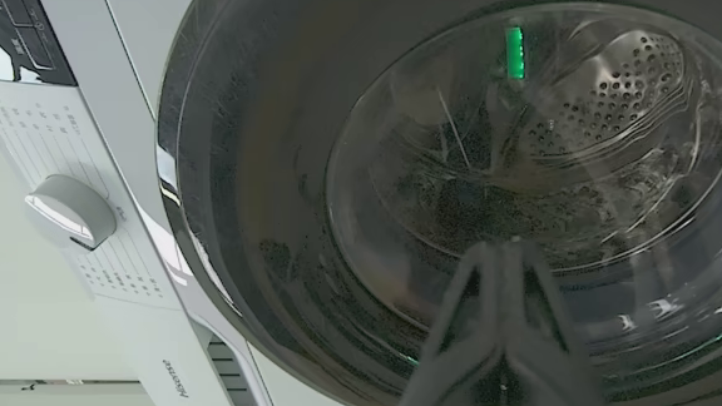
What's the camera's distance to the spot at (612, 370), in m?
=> Depth: 0.472 meters.
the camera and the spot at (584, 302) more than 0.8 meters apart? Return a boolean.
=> false
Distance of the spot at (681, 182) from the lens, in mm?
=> It's about 392 millimeters away.
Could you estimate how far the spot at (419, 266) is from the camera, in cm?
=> It's 46.9 centimeters away.
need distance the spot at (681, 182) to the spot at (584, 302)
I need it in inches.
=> Roughly 5.3 inches in a straight line.
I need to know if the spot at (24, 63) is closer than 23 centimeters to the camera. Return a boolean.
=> false
